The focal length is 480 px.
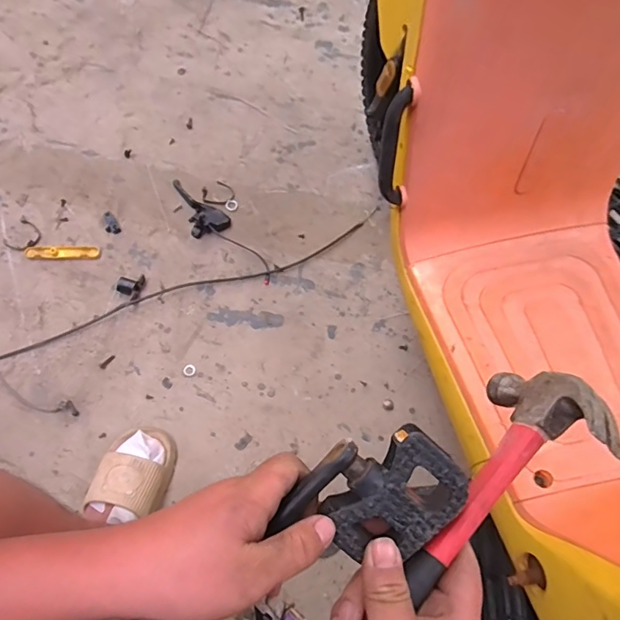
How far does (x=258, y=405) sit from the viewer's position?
2.836 feet

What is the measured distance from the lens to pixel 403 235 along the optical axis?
69.7 centimetres

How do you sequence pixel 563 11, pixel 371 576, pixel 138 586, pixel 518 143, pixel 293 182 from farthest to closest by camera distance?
pixel 293 182 > pixel 518 143 > pixel 563 11 > pixel 371 576 > pixel 138 586

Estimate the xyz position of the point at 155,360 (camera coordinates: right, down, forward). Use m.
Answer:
(-0.301, 0.101, 0.879)

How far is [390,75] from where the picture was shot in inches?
32.16

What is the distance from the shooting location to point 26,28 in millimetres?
1231

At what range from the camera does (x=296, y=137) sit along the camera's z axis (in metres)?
1.155

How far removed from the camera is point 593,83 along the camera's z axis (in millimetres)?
601

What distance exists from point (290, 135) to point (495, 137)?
62.0 centimetres

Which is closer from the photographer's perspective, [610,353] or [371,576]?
[371,576]

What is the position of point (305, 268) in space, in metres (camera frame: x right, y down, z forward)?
(-0.016, -0.076, 1.012)

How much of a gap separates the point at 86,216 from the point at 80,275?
0.139 m

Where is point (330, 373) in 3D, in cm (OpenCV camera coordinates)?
(3.5, 12.8, 91.9)

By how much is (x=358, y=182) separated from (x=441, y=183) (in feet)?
1.535

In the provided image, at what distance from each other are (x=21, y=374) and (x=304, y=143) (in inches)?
30.83

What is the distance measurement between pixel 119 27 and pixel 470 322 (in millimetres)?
1168

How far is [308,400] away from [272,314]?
0.641 ft

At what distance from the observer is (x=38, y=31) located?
4.039 feet

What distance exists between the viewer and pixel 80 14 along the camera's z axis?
129.1cm

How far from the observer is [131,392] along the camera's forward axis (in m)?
0.842

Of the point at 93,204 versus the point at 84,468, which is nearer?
the point at 84,468

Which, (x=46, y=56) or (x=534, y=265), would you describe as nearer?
(x=534, y=265)

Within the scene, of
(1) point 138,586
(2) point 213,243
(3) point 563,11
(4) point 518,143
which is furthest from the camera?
(2) point 213,243
